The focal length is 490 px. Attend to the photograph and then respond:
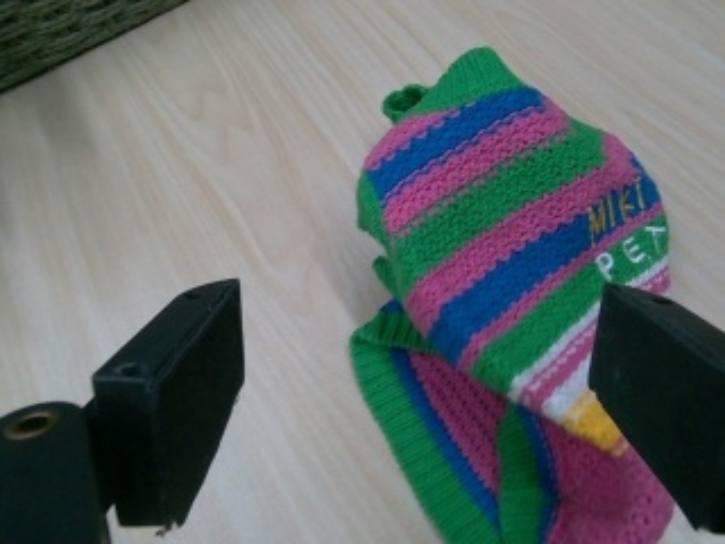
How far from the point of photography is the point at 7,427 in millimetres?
62

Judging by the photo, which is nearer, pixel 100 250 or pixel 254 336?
pixel 254 336

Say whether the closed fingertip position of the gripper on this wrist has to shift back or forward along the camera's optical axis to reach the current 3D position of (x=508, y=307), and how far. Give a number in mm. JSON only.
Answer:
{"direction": "forward", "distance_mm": 56}

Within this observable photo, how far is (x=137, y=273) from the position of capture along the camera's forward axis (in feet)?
0.825

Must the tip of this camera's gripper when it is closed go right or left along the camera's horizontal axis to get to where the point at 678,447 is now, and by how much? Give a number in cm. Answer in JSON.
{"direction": "right", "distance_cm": 3.8}

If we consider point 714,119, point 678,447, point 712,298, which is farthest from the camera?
point 714,119

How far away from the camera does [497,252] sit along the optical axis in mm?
174

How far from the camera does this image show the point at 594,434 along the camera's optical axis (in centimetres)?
13.6

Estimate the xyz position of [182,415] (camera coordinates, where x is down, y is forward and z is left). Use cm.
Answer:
(2.1, 7.2, 2.6)

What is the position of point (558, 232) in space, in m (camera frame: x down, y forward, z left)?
(-0.014, 0.176, -0.071)

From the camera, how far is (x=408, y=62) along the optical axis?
28.2 centimetres

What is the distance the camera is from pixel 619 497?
15.0 centimetres

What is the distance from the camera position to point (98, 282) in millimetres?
253

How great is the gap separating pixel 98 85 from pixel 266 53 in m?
0.112

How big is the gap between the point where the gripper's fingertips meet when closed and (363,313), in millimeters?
111

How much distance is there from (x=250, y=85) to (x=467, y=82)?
0.164 metres

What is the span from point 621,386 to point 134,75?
332 mm

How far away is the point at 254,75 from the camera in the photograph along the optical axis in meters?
0.298

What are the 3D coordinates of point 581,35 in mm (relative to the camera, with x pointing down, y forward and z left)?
(-132, 272, -122)

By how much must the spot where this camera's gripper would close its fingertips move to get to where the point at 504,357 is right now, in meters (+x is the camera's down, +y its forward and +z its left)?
(0.020, 0.039, -0.033)

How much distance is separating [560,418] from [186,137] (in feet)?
0.809

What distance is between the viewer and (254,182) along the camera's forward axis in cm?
26.3

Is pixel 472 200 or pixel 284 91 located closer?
pixel 472 200

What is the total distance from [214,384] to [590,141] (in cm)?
15.8

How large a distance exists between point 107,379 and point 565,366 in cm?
13.2

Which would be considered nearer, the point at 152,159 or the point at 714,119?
the point at 714,119

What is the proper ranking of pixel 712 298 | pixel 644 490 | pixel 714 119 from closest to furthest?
pixel 644 490 → pixel 712 298 → pixel 714 119
